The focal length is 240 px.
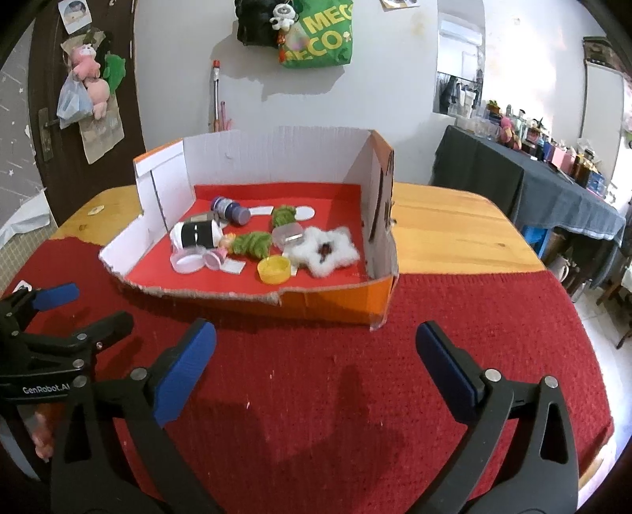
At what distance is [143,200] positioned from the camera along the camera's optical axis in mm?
242

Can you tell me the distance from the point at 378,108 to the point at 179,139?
1.091 metres

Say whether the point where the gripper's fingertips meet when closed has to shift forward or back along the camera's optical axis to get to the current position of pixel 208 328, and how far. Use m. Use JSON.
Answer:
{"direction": "back", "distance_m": 0.031}

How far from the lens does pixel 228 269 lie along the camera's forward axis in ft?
0.763

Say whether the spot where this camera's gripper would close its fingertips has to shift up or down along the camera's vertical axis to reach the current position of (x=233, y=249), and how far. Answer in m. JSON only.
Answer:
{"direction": "up", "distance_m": 0.039}

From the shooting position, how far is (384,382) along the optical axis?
0.479 feet

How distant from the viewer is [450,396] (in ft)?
0.221

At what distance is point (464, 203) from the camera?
1.222 ft

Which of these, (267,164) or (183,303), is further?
(267,164)

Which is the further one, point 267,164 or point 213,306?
point 267,164

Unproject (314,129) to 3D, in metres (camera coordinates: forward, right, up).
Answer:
(0.288, 0.000, 0.158)

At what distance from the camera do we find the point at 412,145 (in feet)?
3.815

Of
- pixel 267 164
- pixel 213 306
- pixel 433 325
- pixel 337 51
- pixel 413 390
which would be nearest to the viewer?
pixel 433 325

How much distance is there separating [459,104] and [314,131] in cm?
122.7

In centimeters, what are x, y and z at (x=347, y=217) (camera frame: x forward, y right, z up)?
(30.8, 4.3, 4.5)

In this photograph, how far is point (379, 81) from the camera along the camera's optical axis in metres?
0.967

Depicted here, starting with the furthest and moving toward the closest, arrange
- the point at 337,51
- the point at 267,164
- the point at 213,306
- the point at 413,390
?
the point at 337,51 → the point at 267,164 → the point at 213,306 → the point at 413,390

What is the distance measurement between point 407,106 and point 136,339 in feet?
4.461

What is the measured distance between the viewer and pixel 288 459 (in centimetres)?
10.5

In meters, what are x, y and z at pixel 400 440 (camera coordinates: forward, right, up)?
(0.111, 0.054, -0.117)

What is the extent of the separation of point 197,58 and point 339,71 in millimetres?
788

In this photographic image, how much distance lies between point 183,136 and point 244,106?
0.444 meters

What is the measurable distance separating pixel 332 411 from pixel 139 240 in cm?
27.4

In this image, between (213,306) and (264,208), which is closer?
(213,306)

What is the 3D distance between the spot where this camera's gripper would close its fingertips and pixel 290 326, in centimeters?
6.3

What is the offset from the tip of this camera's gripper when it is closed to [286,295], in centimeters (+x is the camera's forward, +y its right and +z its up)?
(1.5, -1.8, 1.0)

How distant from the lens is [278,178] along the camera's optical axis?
0.331 metres
